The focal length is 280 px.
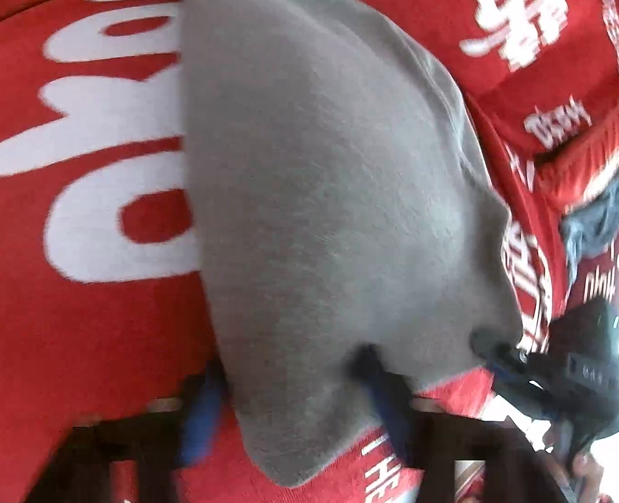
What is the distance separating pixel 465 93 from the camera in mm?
353

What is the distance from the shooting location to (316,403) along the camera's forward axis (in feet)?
0.38

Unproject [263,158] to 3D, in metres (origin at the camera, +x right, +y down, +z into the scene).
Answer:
(-0.019, -0.039, 0.114)

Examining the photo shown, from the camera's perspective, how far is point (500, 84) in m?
0.33

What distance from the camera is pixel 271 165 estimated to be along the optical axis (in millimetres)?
114

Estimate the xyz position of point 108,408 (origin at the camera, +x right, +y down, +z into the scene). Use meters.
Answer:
(-0.092, 0.070, 0.091)

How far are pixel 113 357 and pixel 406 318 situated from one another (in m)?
0.15

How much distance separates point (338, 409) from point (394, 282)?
0.231 feet

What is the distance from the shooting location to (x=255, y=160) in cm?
11.4

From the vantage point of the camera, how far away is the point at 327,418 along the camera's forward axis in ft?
0.38

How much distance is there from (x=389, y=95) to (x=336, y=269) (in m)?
0.12

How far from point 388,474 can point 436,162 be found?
26.3cm

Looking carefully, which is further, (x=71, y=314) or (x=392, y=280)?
(x=392, y=280)

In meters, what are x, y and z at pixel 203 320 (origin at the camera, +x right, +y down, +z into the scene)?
(-0.048, 0.031, 0.121)

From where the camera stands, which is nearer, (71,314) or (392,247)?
(71,314)

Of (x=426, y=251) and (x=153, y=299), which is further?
(x=426, y=251)

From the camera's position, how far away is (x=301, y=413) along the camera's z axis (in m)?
0.11

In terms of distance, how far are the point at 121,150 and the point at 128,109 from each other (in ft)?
0.08

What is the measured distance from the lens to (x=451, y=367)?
0.17 metres

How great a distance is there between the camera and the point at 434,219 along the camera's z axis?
16.7 centimetres

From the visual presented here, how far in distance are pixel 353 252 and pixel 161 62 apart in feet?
0.48
